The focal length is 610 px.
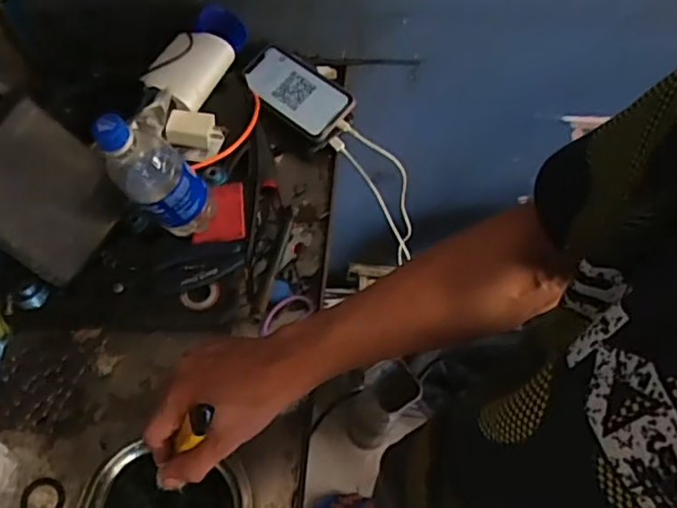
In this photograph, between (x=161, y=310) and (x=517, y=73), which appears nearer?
(x=161, y=310)

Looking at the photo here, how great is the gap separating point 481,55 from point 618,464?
679mm

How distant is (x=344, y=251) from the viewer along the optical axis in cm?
125.0

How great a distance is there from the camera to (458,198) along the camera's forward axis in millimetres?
1057

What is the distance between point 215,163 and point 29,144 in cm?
19.6

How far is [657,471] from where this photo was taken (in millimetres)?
256

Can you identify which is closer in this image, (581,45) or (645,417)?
(645,417)

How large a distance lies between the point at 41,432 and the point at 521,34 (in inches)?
29.44

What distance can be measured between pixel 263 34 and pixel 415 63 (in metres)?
0.208

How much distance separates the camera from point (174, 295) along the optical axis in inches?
23.82

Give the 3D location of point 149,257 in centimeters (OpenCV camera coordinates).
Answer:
(-20.3, 0.4, 63.7)

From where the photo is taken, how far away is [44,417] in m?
0.586

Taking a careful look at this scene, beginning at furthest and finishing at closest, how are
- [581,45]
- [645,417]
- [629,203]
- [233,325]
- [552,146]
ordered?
[552,146] > [581,45] > [233,325] > [629,203] > [645,417]

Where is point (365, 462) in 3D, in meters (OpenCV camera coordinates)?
(0.056, 0.470, 1.406)

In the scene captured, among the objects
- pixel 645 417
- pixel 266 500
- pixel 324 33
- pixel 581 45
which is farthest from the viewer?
pixel 581 45

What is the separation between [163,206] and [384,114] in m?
0.425

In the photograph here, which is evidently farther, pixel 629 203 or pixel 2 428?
pixel 2 428

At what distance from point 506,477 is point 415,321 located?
0.473 feet

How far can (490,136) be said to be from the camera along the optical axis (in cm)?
94.7

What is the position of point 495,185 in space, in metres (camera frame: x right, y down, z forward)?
(0.252, -0.112, 1.043)

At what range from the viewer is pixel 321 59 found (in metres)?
0.835

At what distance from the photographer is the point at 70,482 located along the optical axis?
1.846ft

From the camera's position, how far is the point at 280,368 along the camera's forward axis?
0.473 m
